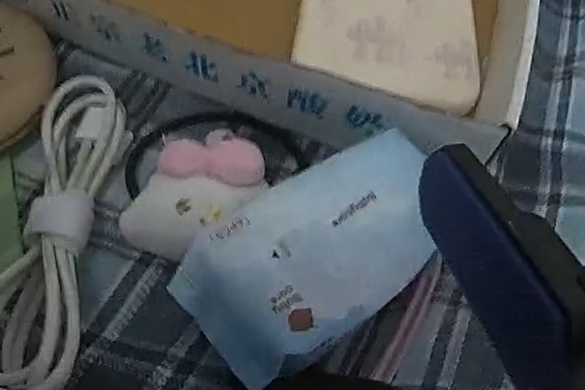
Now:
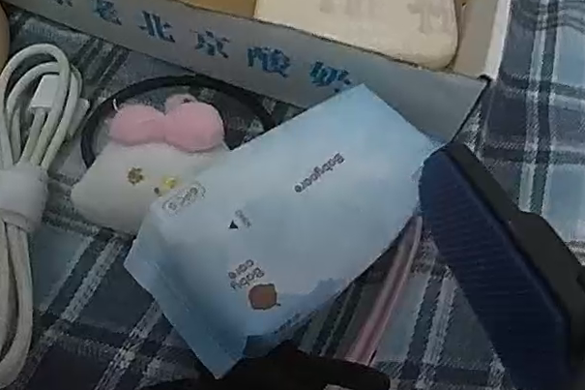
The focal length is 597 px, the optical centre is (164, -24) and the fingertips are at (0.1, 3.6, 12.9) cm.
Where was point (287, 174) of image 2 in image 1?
[324, 209]
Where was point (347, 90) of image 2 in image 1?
[380, 133]
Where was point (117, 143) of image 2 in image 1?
[164, 175]
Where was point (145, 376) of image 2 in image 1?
out of view
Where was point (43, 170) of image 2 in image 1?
[89, 197]
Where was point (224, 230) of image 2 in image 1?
[267, 259]
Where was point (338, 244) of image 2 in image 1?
[370, 274]
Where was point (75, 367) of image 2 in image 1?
[114, 382]
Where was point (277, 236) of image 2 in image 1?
[314, 265]
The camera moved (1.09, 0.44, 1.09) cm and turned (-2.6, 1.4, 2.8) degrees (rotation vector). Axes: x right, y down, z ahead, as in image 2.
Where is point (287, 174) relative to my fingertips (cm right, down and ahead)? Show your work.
Same point in image 1: (324, 209)
Lens distortion: too large to triangulate
Depth ≈ 12.7 cm
Right of the camera ≈ 2.8 cm
Down from the camera ≈ 4.5 cm
From the fingertips = (right, down, depth) - fingertips = (2.8, 4.5, 12.7) - (0.1, 3.6, 12.9) = (2.7, 0.9, -0.2) cm
Between the fingers? maybe
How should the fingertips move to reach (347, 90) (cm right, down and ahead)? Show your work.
Same point in image 1: (380, 133)
Lens distortion: too large to triangulate
Depth ≈ 14.6 cm
Right of the camera ≈ 4.7 cm
Down from the camera ≈ 2.9 cm
From the fingertips = (right, down, depth) - fingertips = (4.7, 2.9, 14.6) - (0.1, 3.6, 12.9) = (4.6, -0.7, 1.7) cm
Between the fingers? no
